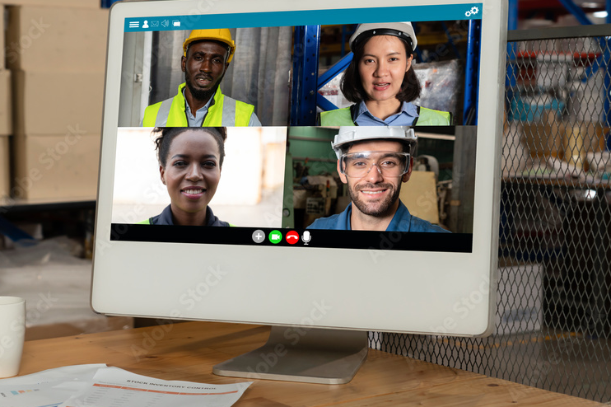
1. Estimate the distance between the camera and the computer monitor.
~1.51 metres
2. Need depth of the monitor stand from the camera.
~1.59 metres
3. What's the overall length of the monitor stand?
~0.21 metres
